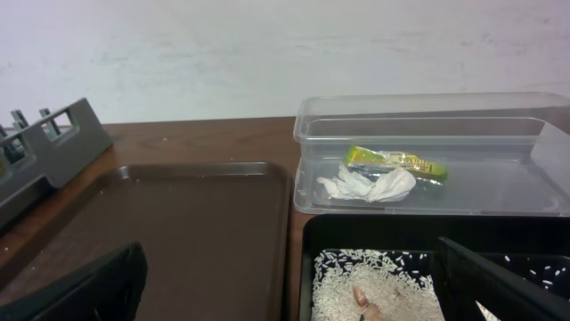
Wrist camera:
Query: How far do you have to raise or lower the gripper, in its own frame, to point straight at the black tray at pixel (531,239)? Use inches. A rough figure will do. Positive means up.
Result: -4
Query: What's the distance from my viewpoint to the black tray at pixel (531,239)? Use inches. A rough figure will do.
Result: 11
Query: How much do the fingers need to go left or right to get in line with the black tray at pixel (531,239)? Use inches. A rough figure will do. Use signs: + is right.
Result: 9
